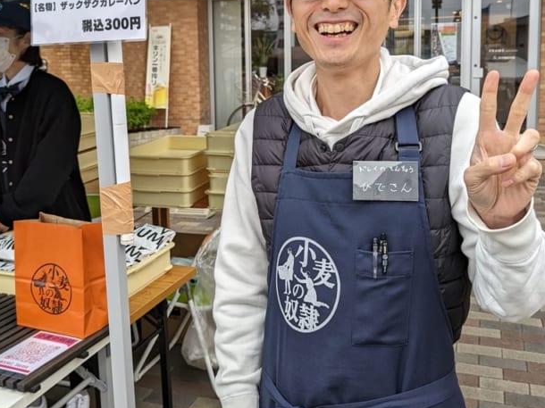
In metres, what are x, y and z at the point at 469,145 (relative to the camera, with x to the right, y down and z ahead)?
(0.43, -0.13, 1.27)

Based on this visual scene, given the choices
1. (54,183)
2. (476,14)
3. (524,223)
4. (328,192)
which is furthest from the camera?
(476,14)

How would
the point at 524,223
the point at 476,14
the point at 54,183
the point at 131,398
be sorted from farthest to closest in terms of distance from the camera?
the point at 476,14 > the point at 54,183 > the point at 131,398 > the point at 524,223

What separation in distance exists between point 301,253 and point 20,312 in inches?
48.6

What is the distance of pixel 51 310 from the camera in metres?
2.07

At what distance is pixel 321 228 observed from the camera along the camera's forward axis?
1.36 meters

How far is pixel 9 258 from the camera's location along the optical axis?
8.05 feet

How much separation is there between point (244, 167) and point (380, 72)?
0.42 meters

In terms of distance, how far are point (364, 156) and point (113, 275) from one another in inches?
39.0

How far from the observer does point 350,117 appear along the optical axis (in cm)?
136

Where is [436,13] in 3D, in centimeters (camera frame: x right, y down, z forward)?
(325, -377, 1145)

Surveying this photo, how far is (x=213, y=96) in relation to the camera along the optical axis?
13.2 m

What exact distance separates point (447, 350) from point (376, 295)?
23cm

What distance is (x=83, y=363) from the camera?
2.20 m

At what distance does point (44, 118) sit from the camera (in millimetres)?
3002

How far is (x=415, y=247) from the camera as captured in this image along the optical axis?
1.29 metres

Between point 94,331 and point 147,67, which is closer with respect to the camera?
point 94,331

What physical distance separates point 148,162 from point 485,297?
3.07 m

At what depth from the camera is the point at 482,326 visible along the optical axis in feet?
14.6

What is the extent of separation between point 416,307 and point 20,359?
1.27 meters

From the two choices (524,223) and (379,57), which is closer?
(524,223)

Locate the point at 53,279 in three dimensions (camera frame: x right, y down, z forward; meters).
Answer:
(-0.74, 0.26, 2.04)

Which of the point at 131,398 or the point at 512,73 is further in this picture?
the point at 512,73
